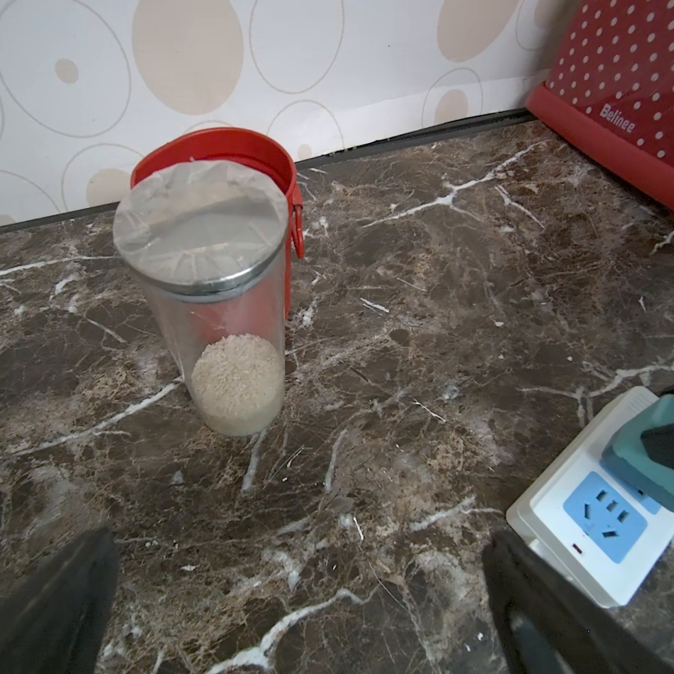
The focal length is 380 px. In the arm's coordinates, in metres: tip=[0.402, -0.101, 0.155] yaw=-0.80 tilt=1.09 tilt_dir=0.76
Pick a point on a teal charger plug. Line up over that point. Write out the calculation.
Teal charger plug: pixel (662, 483)
Going straight down, the gripper lands at: (293, 591)
Error right in the image ≈ 0.191 m
Error up in the image ≈ 0.040 m
Image right, in the arm's axes = (cos(yaw), sin(yaw)) = (cos(-0.80), sin(-0.80)) = (0.697, -0.717)
Image up, in the arm's axes = (-sin(yaw), cos(yaw)) = (0.717, 0.697)
Move = error right * image right + error up * image up = 0.191 * (0.697, -0.717) + 0.040 * (0.717, 0.697) = (0.162, -0.109) m
Goal = tip + move = (0.402, -0.101) + (0.162, -0.109) = (0.564, -0.210) m
Distance to move = sqrt(0.162^2 + (-0.109)^2) = 0.195 m
Already lined up (within 0.02 m)? 0.195 >= 0.02, so no
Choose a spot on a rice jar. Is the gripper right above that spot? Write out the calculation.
Rice jar: pixel (201, 221)
Going straight down, the gripper lands at: (293, 591)
Error right in the image ≈ -0.037 m
Error up in the image ≈ 0.108 m
Image right, in the arm's axes = (cos(yaw), sin(yaw)) = (cos(-0.80), sin(-0.80)) = (0.697, -0.717)
Image up, in the arm's axes = (-sin(yaw), cos(yaw)) = (0.717, 0.697)
Move = error right * image right + error up * image up = -0.037 * (0.697, -0.717) + 0.108 * (0.717, 0.697) = (0.052, 0.102) m
Goal = tip + move = (0.402, -0.101) + (0.052, 0.102) = (0.454, 0.001) m
Distance to move = sqrt(0.052^2 + 0.102^2) = 0.114 m
Lined up (within 0.02 m)? 0.114 >= 0.02, so no
